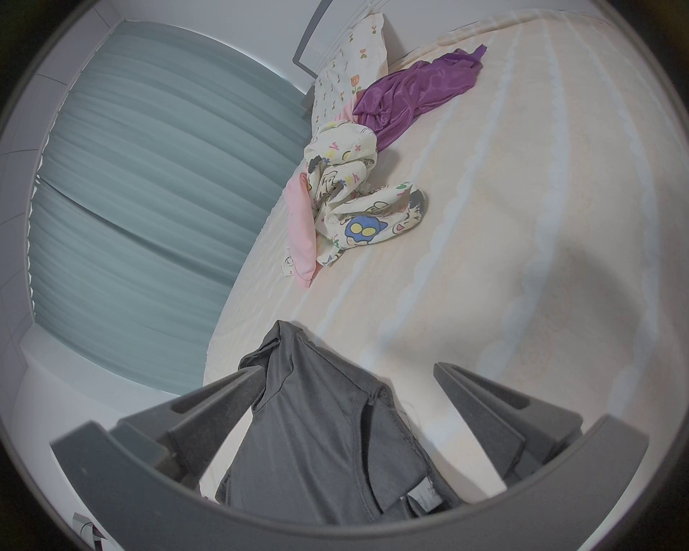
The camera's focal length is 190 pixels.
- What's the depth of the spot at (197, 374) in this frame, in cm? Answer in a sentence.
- That's 155.1 cm.
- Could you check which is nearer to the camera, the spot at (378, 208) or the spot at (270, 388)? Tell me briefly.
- Going with the spot at (378, 208).
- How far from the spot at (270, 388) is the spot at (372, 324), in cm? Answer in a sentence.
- That's roughly 20.3 cm.
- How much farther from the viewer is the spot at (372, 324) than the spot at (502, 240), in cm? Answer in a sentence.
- The spot at (372, 324) is 5.9 cm farther back.
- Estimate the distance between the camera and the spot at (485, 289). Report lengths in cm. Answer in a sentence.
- Its depth is about 10.2 cm.
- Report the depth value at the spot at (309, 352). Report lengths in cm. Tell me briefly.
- Approximately 18.7 cm.
